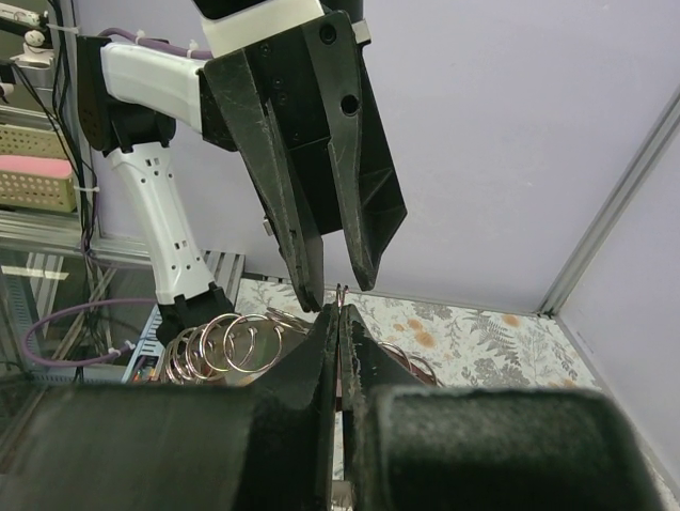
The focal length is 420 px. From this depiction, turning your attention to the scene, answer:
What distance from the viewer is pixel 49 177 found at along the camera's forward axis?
0.830 meters

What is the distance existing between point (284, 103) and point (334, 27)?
4.1cm

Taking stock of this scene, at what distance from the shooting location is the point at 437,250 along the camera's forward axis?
90.1 centimetres

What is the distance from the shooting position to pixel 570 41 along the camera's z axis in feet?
2.228

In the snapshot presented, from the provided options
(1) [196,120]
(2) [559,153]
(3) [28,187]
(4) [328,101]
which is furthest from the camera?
(3) [28,187]

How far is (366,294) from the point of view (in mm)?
873

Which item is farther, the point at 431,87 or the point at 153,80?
the point at 431,87

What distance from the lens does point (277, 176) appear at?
18.0 cm

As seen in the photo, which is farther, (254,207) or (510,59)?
(254,207)

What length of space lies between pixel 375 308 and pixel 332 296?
9.4cm

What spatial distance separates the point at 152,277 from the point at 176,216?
1.091 ft

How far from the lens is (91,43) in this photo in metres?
0.421

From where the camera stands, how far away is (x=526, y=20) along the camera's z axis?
2.161ft

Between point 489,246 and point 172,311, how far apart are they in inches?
25.97

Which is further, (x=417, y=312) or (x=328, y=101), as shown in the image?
(x=417, y=312)

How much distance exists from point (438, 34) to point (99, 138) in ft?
1.701

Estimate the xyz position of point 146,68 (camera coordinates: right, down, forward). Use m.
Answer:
(-0.183, -0.176, 0.394)

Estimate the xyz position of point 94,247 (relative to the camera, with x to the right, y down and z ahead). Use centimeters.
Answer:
(-47.4, -1.5, 80.3)

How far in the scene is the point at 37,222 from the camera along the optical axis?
826mm

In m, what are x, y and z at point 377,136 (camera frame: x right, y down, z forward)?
(0.019, -0.060, 0.210)

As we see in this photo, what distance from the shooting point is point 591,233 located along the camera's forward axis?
88.0 centimetres

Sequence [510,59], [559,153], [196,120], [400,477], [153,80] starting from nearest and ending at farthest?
[400,477] → [196,120] → [153,80] → [510,59] → [559,153]

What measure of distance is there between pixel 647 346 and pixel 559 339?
6.53 inches
